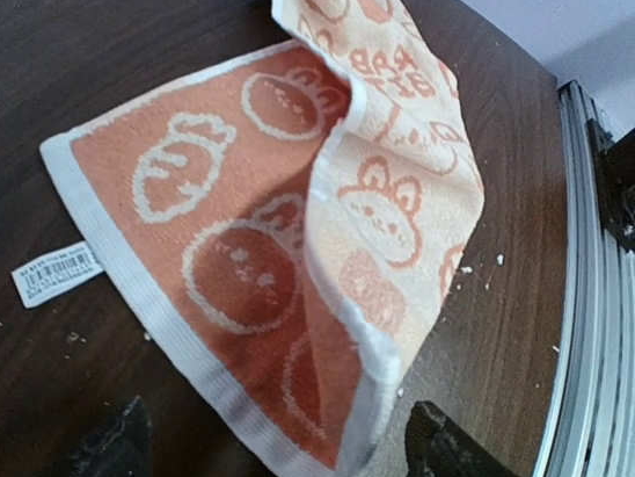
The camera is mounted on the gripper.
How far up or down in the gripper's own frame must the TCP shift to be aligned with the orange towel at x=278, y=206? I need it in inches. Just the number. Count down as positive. -0.9
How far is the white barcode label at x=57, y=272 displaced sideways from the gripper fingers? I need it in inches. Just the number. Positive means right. -3.3
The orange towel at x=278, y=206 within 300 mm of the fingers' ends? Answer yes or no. yes
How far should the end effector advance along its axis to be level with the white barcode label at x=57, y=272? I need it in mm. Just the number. 48
